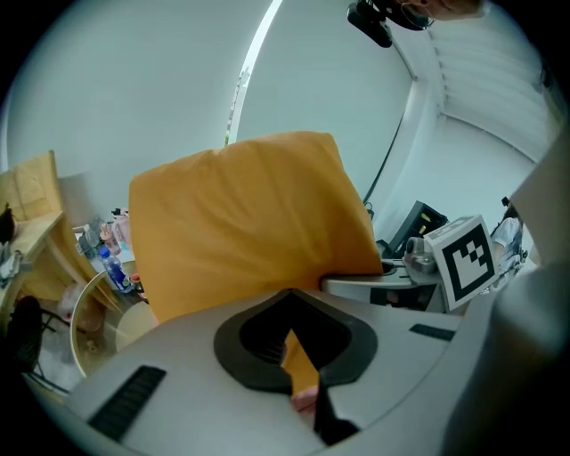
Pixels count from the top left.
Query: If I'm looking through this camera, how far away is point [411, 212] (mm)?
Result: 1548 millimeters
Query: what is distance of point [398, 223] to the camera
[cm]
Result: 210.6 centimeters
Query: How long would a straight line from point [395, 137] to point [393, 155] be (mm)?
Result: 229 millimeters
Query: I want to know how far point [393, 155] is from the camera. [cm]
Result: 126.7 centimeters
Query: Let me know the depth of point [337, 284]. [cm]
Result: 11.9 centimeters
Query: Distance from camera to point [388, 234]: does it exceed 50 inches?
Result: yes
